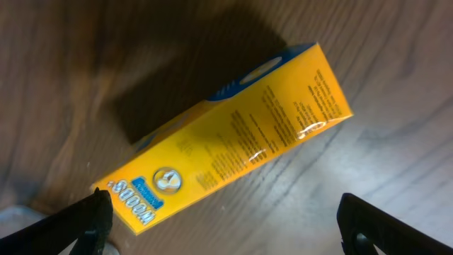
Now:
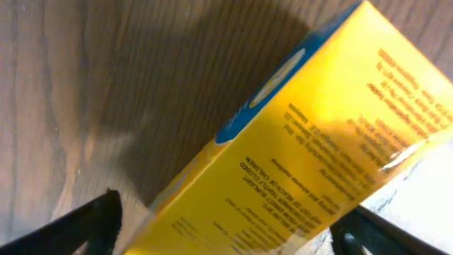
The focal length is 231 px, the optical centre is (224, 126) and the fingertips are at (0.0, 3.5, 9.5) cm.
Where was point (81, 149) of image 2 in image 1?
[88, 107]
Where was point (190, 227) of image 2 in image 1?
[189, 147]
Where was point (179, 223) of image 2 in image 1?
[182, 143]
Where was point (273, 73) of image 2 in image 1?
[258, 66]
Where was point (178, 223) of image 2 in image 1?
[182, 142]
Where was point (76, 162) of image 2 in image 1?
[82, 119]
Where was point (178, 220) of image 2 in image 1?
[182, 141]
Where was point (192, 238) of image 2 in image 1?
[188, 155]
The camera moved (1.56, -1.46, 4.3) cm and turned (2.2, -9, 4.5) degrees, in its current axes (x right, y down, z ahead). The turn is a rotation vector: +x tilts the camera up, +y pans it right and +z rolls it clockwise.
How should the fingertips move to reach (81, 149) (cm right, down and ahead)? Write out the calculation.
Same point in image 1: (88, 107)
Lens distortion: small
With the camera's turn undone = (88, 107) rotated by (-2.2, 9, -4.5) degrees = (133, 126)
Parallax in x = 133 − 81 = 52 px
Pixels from centre = 133 − 224 = -91 px
Depth = (focal length × move right − pixels from centre × move ahead) ÷ parallax = (231 × 1.56 − (-91) × 4.3) ÷ 52 = (360.36 − (-391.3)) ÷ 52 = 751.66 ÷ 52 = 14.5 cm
Right of the camera ≈ -9.2 cm
Down from the camera ≈ 1.4 cm
Offset = (right, down, depth) − fingertips = (-9.2, 1.4, 14.5) − (0.0, 3.5, 9.5) = (-9.2, -2.1, 5.0) cm
Is that point where the fingertips would close? no
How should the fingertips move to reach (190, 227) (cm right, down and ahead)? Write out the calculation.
Same point in image 1: (189, 147)
Lens distortion: small
With the camera's turn undone = (189, 147) rotated by (-2.2, 9, -4.5) degrees = (228, 157)
Parallax in y = 157 − 227 = -70 px
Pixels from centre = 157 − 126 = 31 px
Depth = (focal length × move down − pixels from centre × move ahead) ÷ parallax = (231 × (-1.46) − 31 × 4.3) ÷ (-70) = (-337.26 − 133.3) ÷ (-70) = -470.56 ÷ (-70) = 6.7 cm
Right of the camera = (x − centre x) × depth ÷ focal length = (190 − 224) × 6.7 ÷ 231 = -1.0 cm
Down from the camera = (y − centre y) × depth ÷ focal length = (227 − 126) × 6.7 ÷ 231 = 2.9 cm
Offset = (right, down, depth) − fingertips = (-1.0, 2.9, 6.7) − (0.0, 3.5, 9.5) = (-1.0, -0.6, -2.8) cm
Is that point where the fingertips would close? maybe
